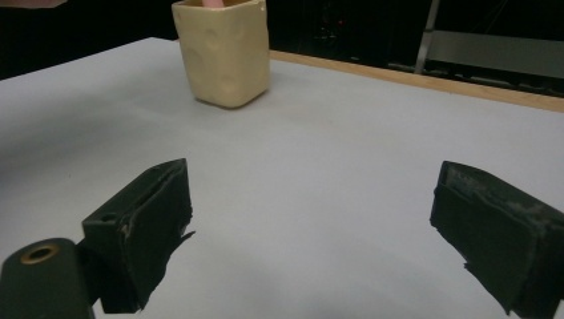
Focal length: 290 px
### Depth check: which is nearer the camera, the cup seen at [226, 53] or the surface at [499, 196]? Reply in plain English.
The surface at [499, 196], it seems.

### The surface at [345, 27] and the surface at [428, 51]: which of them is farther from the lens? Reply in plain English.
The farther one is the surface at [345, 27].

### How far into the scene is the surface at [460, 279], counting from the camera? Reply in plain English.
Close to 16.8cm.

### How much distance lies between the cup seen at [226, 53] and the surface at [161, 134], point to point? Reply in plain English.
It comes to 10.9cm.

